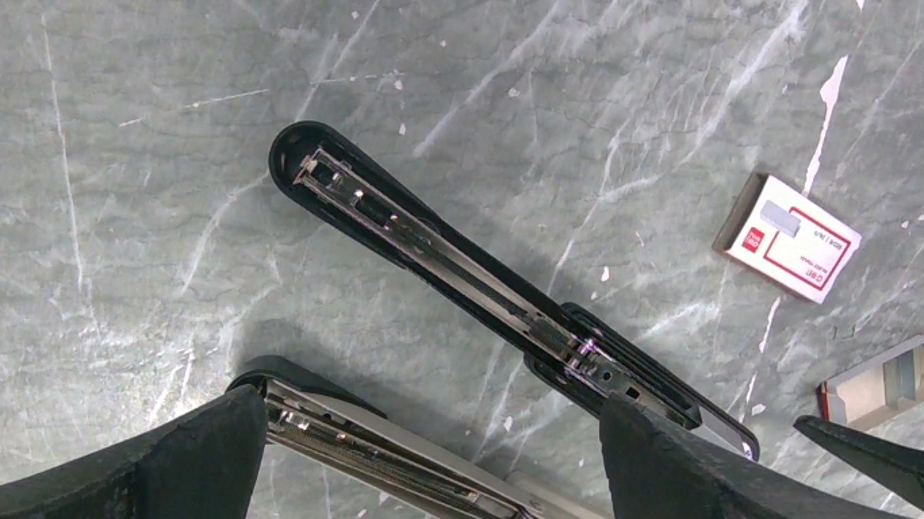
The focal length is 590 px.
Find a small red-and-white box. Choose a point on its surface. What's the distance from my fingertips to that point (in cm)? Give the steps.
Where the fingertips would meet: at (430, 396), depth ≈ 14.9 cm
Small red-and-white box: at (779, 235), depth ≈ 27.0 cm
Ahead = object depth − fingertip depth = 27.0 − 14.9 = 12.1 cm
Right of the fingertips ≈ 15.8 cm
Down from the fingertips ≈ -6.0 cm
Total distance = √(ahead² + right² + down²) = √(12.1² + 15.8² + (-6.0)²) = 20.8 cm
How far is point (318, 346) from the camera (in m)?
0.242
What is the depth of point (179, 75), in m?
0.199
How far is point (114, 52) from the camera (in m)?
0.192
